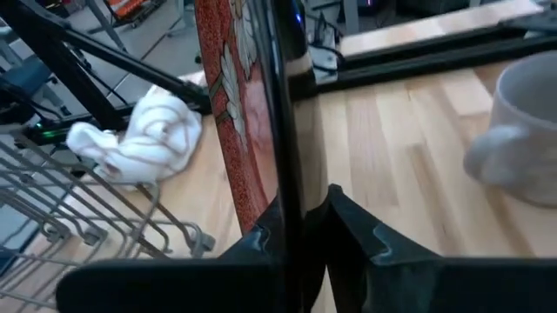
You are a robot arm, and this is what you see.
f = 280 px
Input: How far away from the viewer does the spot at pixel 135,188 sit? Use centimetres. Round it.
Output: approx. 42 centimeters
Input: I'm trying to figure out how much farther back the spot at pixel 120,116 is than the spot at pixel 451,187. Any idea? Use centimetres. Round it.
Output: approx. 29 centimeters
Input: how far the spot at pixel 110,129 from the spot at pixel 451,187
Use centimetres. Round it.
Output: approx. 59 centimeters
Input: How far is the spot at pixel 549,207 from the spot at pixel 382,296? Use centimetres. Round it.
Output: approx. 29 centimeters
